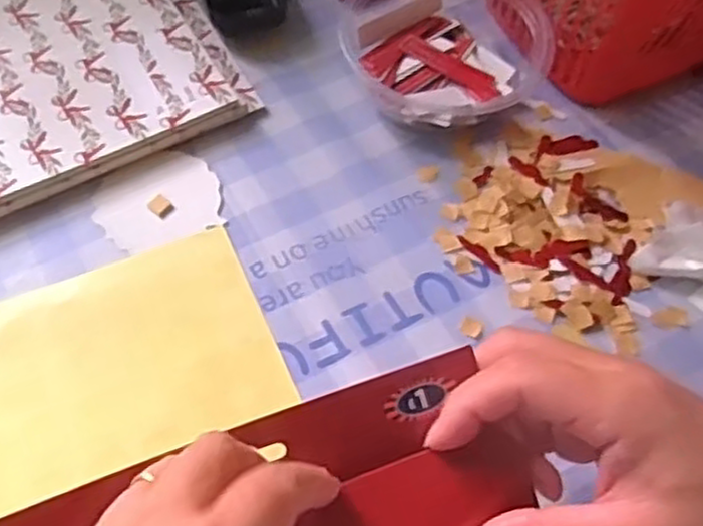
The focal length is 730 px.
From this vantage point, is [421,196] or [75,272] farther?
[421,196]

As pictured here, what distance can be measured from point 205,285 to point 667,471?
8.86 inches

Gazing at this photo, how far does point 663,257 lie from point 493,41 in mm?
177

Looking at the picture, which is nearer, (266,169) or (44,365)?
(44,365)

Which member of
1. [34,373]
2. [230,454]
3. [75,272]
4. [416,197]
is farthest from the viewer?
[416,197]

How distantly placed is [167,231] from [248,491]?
0.21 m

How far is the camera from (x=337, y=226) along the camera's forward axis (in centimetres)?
40.1

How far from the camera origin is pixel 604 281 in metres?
0.40

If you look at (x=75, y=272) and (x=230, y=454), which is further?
(x=75, y=272)

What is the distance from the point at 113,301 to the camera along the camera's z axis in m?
0.36

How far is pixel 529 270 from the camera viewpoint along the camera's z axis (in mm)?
395

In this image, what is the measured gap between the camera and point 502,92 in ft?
1.41

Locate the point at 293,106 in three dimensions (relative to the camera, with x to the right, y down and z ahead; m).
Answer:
(-0.037, -0.093, 0.438)

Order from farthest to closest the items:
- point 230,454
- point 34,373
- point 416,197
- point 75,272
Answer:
1. point 416,197
2. point 75,272
3. point 34,373
4. point 230,454

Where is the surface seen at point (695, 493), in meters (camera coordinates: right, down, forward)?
(0.109, 0.075, 0.248)

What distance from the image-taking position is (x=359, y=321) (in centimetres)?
37.4

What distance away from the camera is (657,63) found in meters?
0.43

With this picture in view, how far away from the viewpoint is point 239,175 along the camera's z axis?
0.41 m

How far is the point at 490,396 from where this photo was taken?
0.879ft

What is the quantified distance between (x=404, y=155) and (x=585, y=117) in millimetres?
111

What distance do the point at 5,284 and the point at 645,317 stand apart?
0.33 metres

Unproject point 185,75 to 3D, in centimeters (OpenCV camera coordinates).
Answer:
(-9.9, -11.0, 42.5)

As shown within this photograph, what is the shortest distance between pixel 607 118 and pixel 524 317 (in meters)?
0.14
